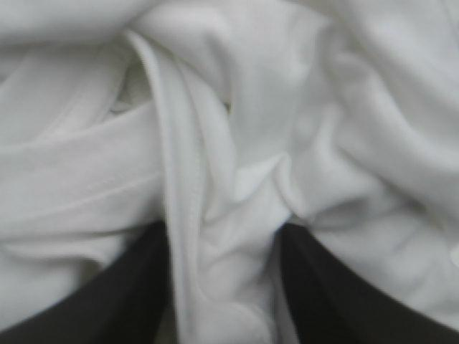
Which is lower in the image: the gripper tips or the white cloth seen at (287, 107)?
the gripper tips
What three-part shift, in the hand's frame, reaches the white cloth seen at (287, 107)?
0.7 inches right, 1.8 inches up and 0.4 inches forward
